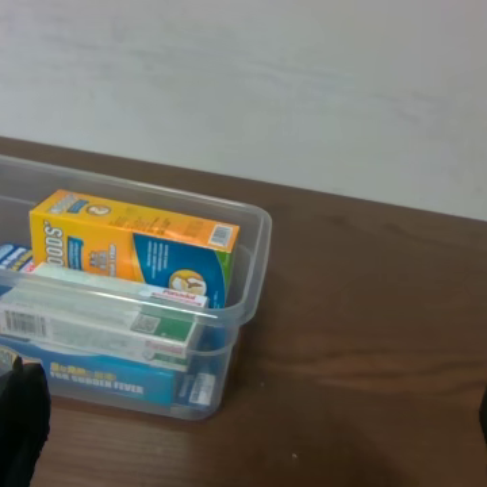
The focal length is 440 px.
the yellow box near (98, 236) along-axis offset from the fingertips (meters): 0.203
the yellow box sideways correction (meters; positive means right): -0.115
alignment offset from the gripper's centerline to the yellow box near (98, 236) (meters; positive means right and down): -0.115, 0.051
